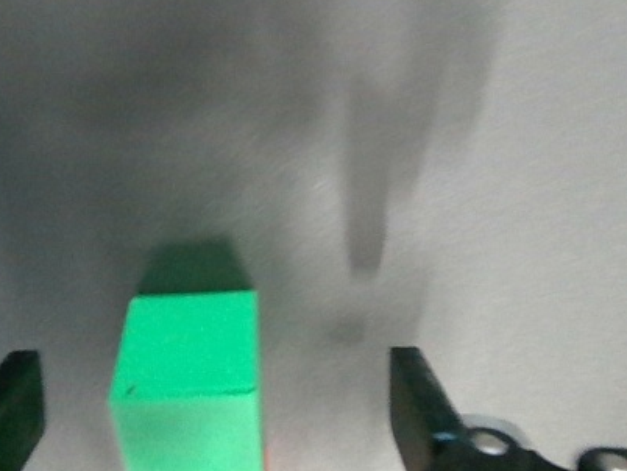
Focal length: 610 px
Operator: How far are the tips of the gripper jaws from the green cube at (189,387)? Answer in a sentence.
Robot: Measured from the fingertips, the green cube at (189,387) is 2.9 cm away.
